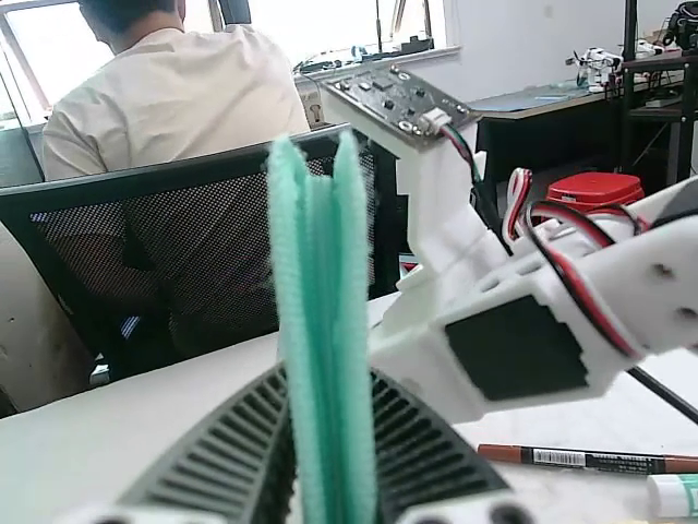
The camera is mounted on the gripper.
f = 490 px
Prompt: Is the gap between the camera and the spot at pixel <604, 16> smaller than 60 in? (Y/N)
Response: N

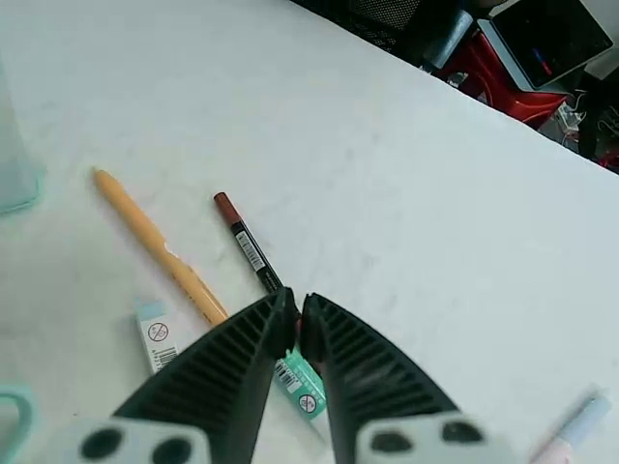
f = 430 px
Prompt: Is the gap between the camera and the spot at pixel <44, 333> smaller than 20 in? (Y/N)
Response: Y

